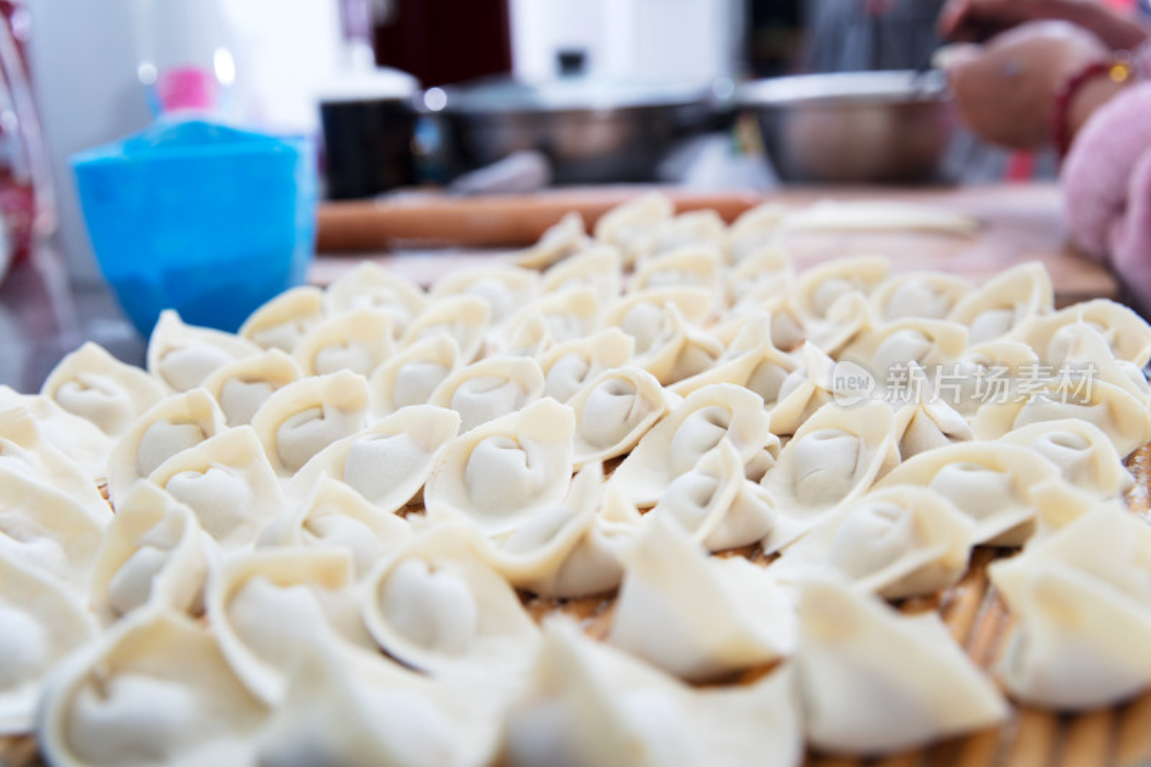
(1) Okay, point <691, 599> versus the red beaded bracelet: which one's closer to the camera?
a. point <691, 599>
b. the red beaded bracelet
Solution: a. point <691, 599>
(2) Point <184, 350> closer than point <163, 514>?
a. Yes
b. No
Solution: b. No
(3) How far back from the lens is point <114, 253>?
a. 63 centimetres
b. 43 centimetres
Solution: a. 63 centimetres
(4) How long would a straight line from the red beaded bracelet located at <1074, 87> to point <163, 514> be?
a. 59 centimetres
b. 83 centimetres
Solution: a. 59 centimetres
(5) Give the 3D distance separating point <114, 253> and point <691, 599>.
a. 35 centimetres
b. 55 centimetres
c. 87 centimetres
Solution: a. 35 centimetres
